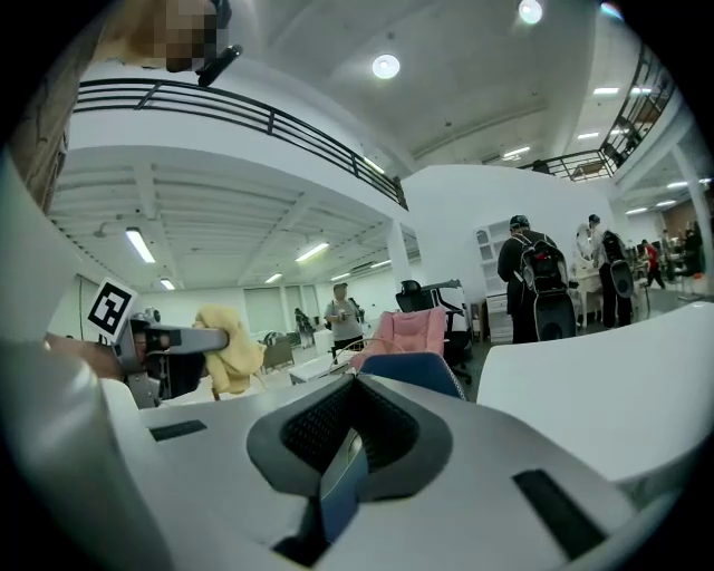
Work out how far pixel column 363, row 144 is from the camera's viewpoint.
~446.2 centimeters.
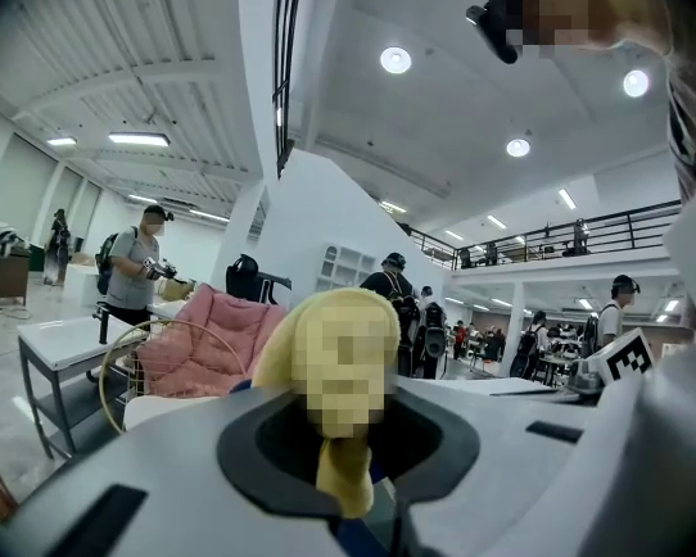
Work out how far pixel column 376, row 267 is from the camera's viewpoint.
~361.8 centimeters.
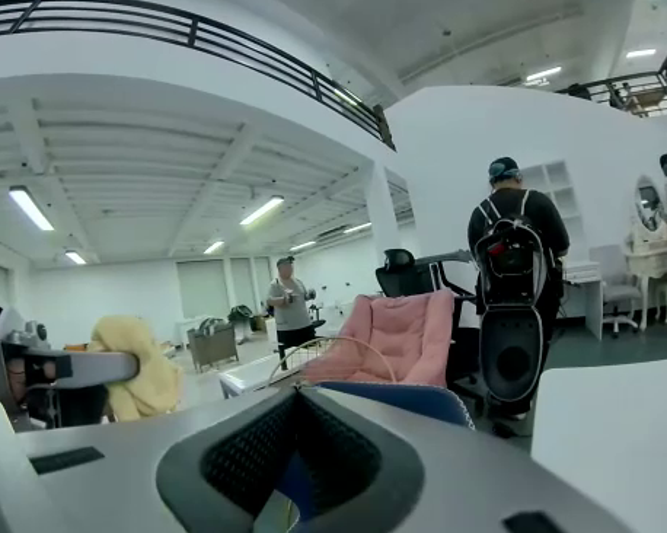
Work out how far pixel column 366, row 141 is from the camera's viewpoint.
~255.9 centimeters.
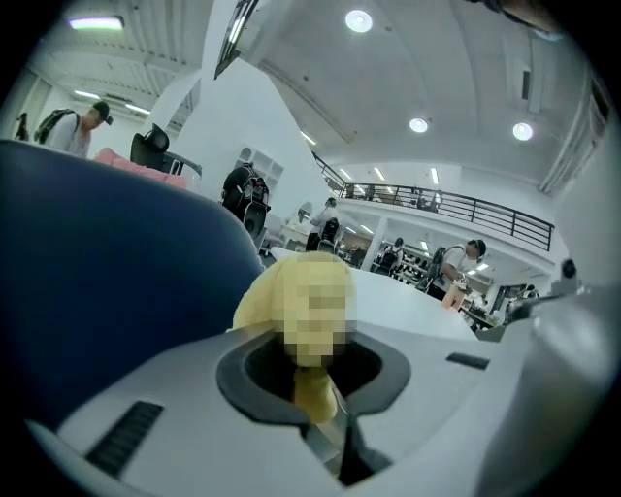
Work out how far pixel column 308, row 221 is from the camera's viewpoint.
~390.5 centimeters.
